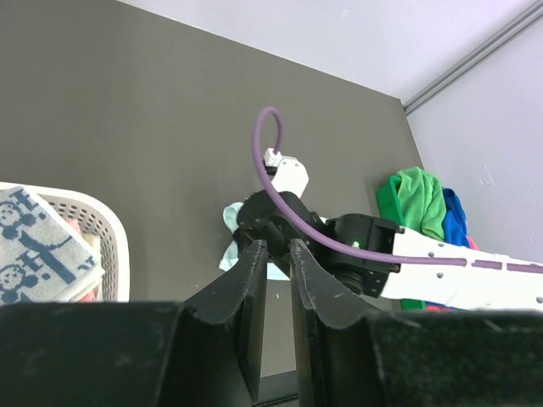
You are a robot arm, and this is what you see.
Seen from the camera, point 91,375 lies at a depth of 30 millimetres.
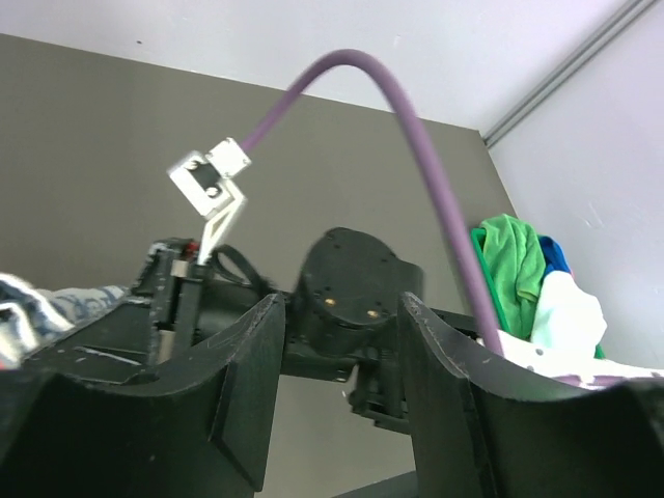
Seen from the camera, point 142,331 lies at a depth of 252 millimetres.
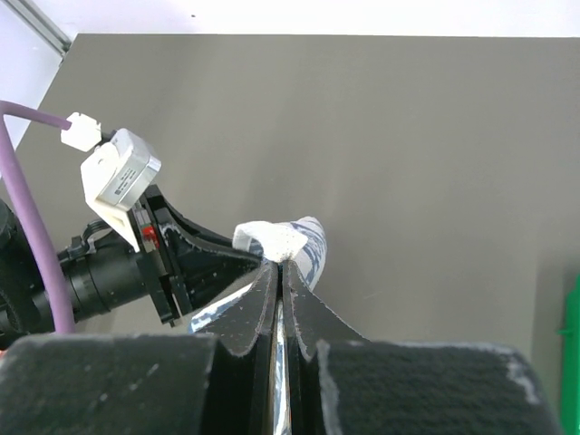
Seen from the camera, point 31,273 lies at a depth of 218 millimetres.
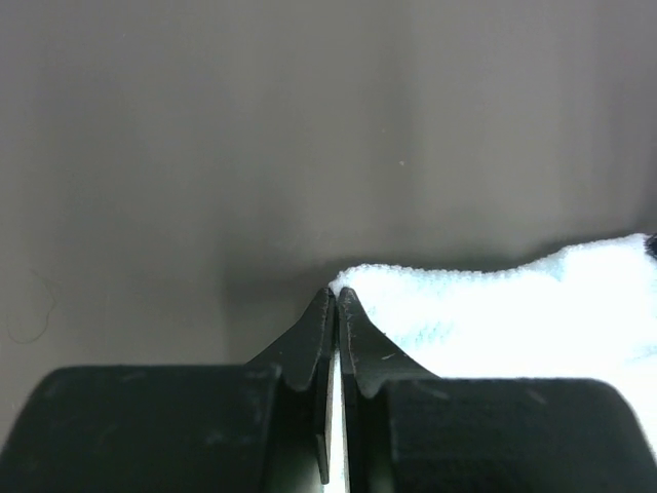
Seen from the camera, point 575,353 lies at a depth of 208 millimetres.
